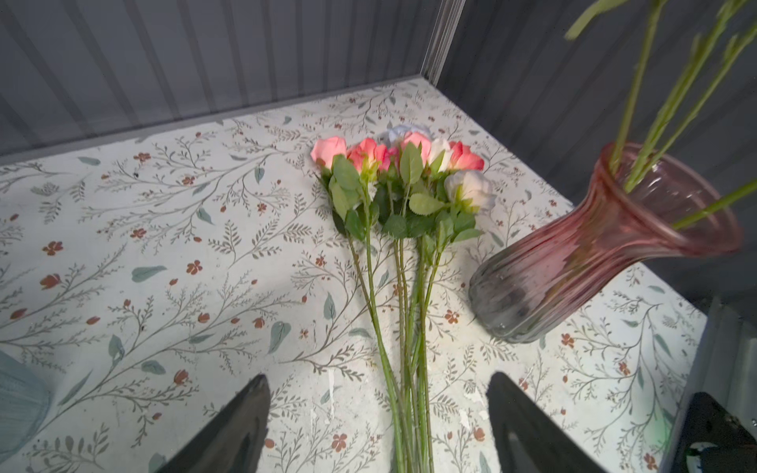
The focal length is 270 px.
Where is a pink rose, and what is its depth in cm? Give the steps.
Pixel: (332, 146)
Opposite edges: (315, 162), (342, 138)
Size in the image = sqrt((342 - 315)**2 + (162 - 138)**2) = 36 px
True size ~ 5.4 cm
Distance = focal length * true size / size in the image = 270 * 5.4 / 36 = 40.5 cm
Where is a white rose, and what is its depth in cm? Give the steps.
Pixel: (477, 198)
Opposite edges: (447, 195), (493, 188)
Size in the image = sqrt((493 - 447)**2 + (195 - 188)**2) = 47 px
True size ~ 6.9 cm
Distance = focal length * true size / size in the image = 270 * 6.9 / 47 = 39.6 cm
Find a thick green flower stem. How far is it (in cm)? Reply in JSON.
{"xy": [400, 449], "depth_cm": 24.5}
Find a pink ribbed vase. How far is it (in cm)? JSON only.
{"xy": [532, 284], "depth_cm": 26.3}
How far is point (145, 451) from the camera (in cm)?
21.9
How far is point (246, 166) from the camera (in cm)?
40.4
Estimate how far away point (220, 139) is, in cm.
42.2
